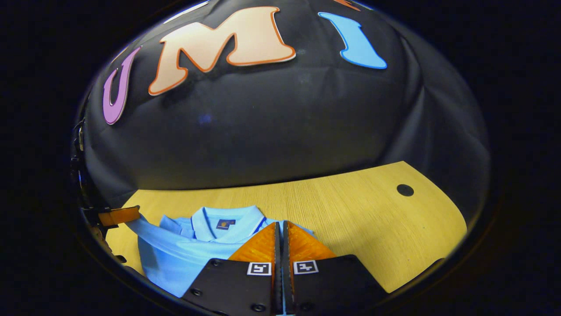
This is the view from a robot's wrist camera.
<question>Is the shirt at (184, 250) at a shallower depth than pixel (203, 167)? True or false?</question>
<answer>True</answer>
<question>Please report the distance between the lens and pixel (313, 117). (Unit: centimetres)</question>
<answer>29.4 cm</answer>
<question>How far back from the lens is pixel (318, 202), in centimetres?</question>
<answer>29.1 cm</answer>
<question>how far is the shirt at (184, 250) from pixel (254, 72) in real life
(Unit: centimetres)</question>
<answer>40.8 cm</answer>
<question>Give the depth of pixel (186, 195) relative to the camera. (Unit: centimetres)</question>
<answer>34.3 cm</answer>
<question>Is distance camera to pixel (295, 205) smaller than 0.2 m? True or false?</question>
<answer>False</answer>
